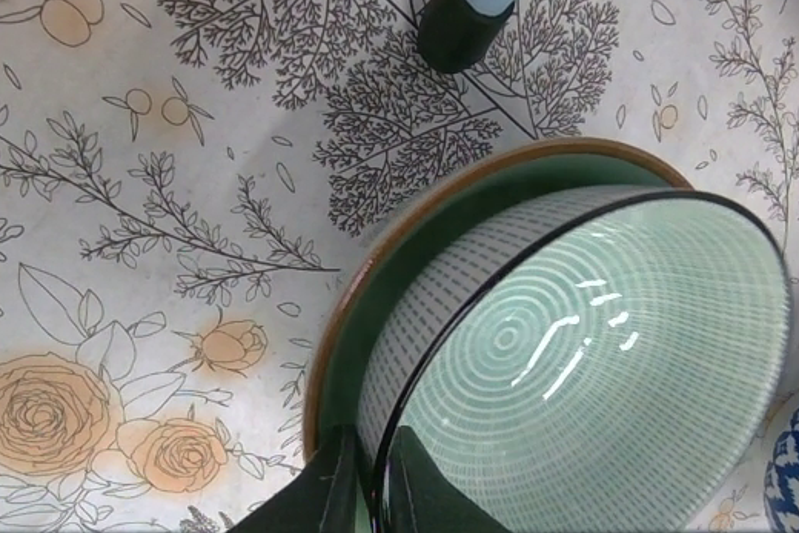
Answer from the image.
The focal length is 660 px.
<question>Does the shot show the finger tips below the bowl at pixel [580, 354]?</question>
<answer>Yes.</answer>
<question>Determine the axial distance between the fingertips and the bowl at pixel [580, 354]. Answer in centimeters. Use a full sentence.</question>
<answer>The forward offset of the bowl at pixel [580, 354] from the gripper's fingertips along the gripper's axis is 2.9 cm.</answer>
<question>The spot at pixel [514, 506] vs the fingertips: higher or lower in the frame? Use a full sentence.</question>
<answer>In the frame, the spot at pixel [514, 506] appears lower than the fingertips.</answer>
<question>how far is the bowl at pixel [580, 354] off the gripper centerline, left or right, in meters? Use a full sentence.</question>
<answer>Laterally, the bowl at pixel [580, 354] lies away from the gripper tips by 0.053 m right.</answer>
